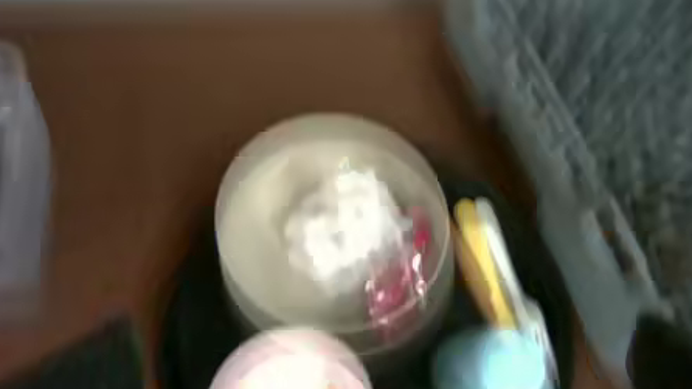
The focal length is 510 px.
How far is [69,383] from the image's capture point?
0.08 meters

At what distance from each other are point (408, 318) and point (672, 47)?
56.1 centimetres

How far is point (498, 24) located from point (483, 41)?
3.3 cm

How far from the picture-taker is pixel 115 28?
2.019ft

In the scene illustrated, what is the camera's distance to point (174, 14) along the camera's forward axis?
638 millimetres

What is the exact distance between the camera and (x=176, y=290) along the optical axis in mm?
460

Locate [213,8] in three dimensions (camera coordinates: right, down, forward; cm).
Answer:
(-17.0, -24.1, 65.4)

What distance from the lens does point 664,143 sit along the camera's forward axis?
57.5 cm

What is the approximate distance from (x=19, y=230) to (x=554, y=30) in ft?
2.12

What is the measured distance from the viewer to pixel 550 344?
471 mm

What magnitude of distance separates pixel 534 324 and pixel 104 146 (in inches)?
18.23

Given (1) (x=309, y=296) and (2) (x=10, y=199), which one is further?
(1) (x=309, y=296)

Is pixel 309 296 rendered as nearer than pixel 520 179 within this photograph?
Yes

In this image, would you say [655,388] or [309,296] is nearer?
[655,388]

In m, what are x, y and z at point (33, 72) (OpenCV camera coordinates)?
(-0.338, -0.134, 0.569)

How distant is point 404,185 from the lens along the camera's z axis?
0.50m

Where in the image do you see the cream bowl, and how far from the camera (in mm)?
(331, 179), 498 mm

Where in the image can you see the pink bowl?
(286, 388)

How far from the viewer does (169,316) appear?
0.45 meters
